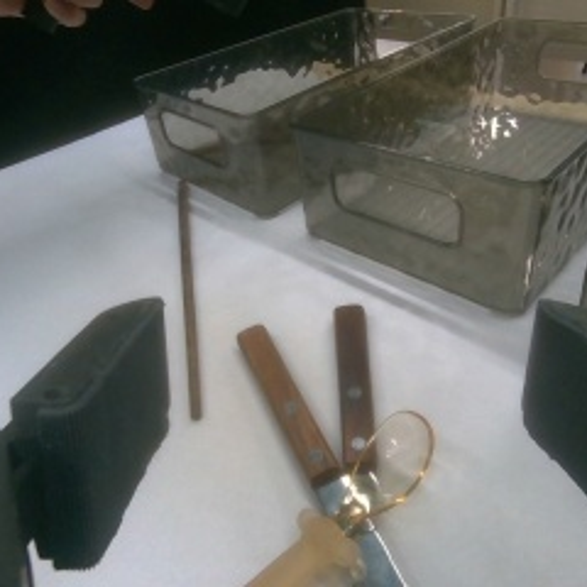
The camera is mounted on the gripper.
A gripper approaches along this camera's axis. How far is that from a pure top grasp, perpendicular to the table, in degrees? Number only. 52
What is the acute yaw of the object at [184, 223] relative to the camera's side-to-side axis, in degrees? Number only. 79
